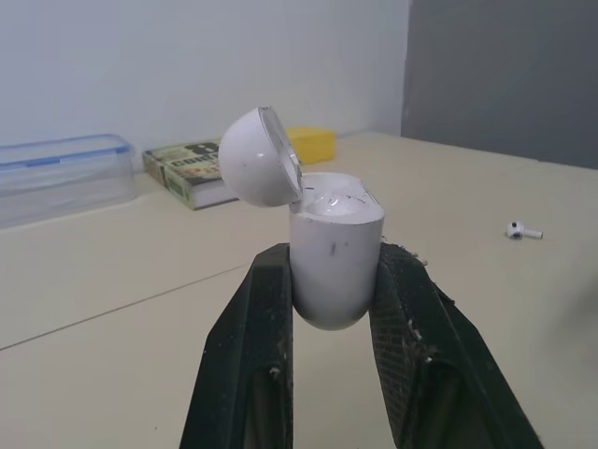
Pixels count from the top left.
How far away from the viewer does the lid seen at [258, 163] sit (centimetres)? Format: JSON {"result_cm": 7.1}
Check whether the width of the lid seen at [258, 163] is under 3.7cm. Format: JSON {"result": true}
